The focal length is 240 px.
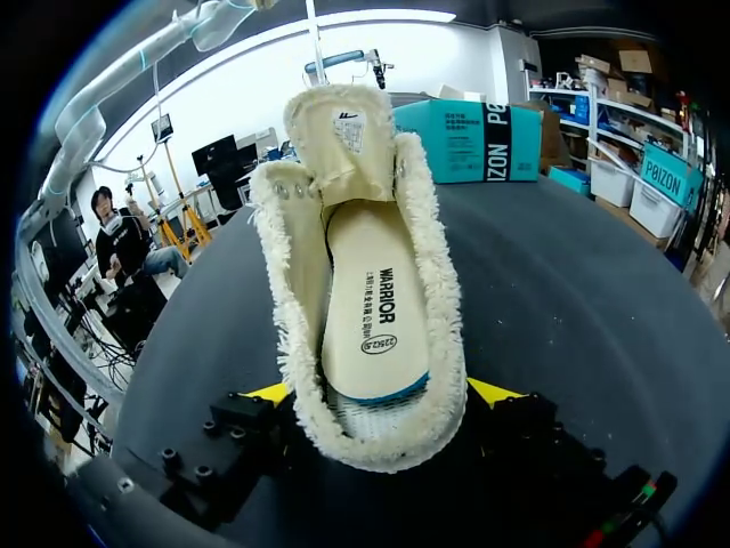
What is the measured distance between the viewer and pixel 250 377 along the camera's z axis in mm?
130

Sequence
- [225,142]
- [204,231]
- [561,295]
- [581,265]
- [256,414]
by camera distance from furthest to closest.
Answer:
[204,231] → [225,142] → [581,265] → [561,295] → [256,414]

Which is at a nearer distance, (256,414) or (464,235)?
(256,414)

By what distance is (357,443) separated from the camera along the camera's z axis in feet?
0.217

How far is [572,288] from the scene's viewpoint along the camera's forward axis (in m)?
0.153

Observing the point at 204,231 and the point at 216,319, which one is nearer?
the point at 216,319

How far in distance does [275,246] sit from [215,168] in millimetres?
3058

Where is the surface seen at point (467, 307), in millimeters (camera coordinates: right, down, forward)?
(59, 12, 155)

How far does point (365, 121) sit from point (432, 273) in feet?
0.321

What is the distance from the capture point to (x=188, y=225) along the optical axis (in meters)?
2.510

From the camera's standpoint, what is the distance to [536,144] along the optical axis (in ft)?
1.038

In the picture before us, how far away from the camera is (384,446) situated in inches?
2.58

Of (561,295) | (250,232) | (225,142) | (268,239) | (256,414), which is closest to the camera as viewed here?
(256,414)

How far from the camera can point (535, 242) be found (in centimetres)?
20.7

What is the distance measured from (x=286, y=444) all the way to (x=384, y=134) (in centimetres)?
16.3

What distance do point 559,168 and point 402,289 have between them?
184.3 centimetres

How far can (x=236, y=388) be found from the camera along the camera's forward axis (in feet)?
0.406

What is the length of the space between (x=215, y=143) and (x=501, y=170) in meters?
3.028

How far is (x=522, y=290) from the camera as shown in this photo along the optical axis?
0.524ft

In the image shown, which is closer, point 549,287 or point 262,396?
point 262,396

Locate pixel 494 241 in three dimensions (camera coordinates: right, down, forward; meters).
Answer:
(0.113, -0.048, 0.214)

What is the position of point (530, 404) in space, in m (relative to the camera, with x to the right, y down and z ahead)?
(0.055, 0.042, 0.067)

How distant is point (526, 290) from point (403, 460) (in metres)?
0.151
